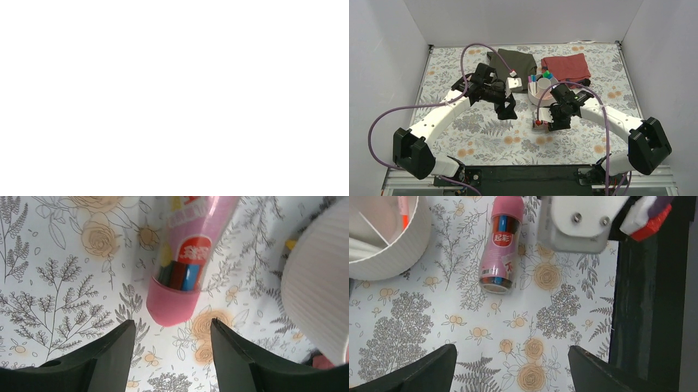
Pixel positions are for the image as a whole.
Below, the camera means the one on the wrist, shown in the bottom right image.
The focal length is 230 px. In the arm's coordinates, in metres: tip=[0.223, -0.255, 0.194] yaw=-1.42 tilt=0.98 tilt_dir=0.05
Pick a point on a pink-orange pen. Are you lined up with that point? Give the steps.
Pink-orange pen: pixel (402, 200)
Spot straight below the gripper: (493, 347)
Offset right in the image: about -0.103 m
Offset up in the image: about 0.152 m
Image right, in the arm's axes = (cos(yaw), sin(yaw)) = (cos(-1.42), sin(-1.42)) = (0.150, -0.989)
Image up, in the arm's axes = (-sin(yaw), cos(yaw)) = (0.989, 0.150)
Move = offset right * image right + offset up * image up = -0.103 * (0.150, -0.989) + 0.152 * (0.989, 0.150) = (0.135, 0.125) m
New position = tip + move = (0.223, -0.255) + (0.135, 0.125) = (0.358, -0.130) m
Distance to move = sqrt(0.135^2 + 0.125^2) = 0.184 m
Lined up (within 0.02 m)? 0.184 >= 0.02, so no
